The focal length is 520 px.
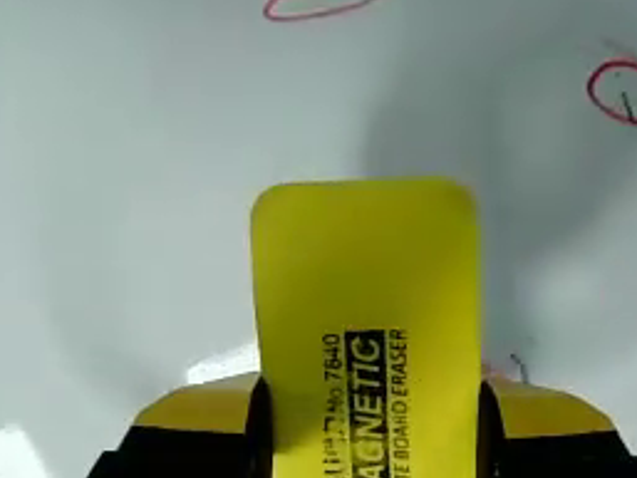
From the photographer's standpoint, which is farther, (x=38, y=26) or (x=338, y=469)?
(x=38, y=26)

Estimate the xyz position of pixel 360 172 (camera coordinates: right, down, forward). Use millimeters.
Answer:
(14, -23, 177)

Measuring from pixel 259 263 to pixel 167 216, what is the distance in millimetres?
100

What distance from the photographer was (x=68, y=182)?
0.200 metres

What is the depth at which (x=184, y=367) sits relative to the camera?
0.198 metres

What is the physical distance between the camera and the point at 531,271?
16.9 cm

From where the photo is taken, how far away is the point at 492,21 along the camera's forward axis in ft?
0.533

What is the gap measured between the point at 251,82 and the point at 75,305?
11.9 cm

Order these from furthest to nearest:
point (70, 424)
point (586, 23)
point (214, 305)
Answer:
point (70, 424) > point (214, 305) > point (586, 23)

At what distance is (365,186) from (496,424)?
5.3 centimetres

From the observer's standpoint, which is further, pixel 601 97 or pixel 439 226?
pixel 601 97

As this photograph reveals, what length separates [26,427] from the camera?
0.221 m

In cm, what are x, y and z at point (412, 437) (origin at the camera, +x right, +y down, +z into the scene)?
(1.8, 4.1, 10.0)

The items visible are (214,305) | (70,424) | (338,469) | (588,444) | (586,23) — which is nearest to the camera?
(588,444)

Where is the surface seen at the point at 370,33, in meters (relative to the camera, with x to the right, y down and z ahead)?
(0.017, -0.071, 0.171)

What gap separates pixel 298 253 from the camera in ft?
0.339

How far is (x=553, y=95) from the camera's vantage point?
16.1 centimetres

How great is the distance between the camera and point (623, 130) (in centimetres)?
15.8

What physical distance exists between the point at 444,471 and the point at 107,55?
189 millimetres

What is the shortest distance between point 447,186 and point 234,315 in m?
0.112

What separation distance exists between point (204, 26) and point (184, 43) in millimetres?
10

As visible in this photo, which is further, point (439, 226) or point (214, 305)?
point (214, 305)

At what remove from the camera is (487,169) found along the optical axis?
6.64 inches
